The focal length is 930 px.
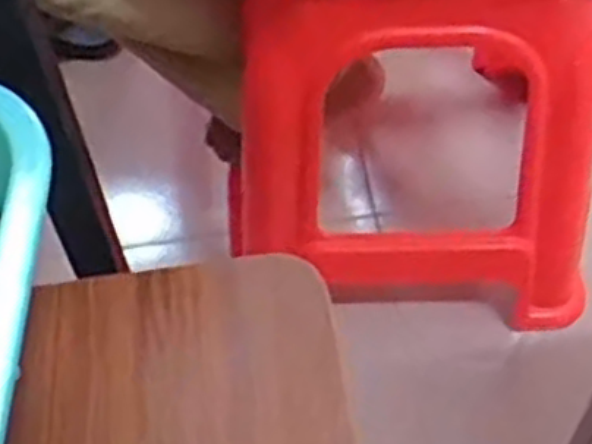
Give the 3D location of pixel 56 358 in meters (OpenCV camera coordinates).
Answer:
(-0.114, 0.065, 0.446)

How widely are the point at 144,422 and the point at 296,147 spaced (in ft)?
1.42

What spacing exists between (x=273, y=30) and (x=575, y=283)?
464 mm

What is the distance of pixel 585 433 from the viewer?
35.00 inches

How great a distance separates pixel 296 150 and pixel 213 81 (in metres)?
0.10

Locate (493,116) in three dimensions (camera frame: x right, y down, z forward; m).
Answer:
(0.263, -0.141, 1.226)

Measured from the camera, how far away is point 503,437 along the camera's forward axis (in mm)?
963

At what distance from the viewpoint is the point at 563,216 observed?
36.67 inches

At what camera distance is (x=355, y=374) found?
0.98 meters

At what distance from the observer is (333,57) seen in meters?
0.75

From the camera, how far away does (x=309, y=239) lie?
0.91 meters

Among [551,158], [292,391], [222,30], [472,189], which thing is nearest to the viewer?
[292,391]

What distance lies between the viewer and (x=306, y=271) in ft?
1.53

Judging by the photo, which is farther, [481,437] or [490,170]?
[490,170]

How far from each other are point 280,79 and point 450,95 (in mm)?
499

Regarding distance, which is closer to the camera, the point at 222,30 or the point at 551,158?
the point at 222,30

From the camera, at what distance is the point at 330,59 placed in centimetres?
75.1

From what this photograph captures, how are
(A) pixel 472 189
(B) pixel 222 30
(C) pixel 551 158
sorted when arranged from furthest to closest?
(A) pixel 472 189 → (C) pixel 551 158 → (B) pixel 222 30

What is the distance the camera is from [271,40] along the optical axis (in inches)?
28.98

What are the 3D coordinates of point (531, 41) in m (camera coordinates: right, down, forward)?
(0.194, -0.149, 0.757)

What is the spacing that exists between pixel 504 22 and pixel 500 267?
0.30 m

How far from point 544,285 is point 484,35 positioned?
0.34m

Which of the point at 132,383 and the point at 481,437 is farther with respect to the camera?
the point at 481,437
